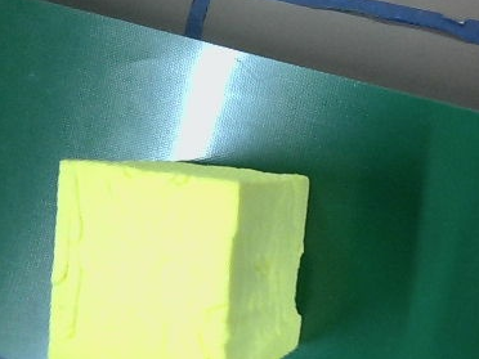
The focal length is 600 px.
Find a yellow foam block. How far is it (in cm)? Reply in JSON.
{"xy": [179, 255], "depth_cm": 16.1}
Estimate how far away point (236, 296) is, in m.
0.16
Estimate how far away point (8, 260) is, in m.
0.25
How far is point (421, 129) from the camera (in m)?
0.20
